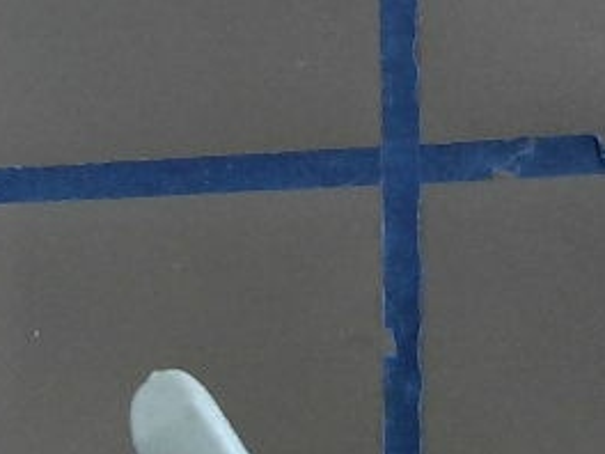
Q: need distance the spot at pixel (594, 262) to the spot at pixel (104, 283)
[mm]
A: 125mm
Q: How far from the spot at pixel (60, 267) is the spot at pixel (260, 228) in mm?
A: 56mm
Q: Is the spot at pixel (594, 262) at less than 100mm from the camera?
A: Nope
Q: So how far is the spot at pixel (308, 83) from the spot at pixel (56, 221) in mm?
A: 77mm
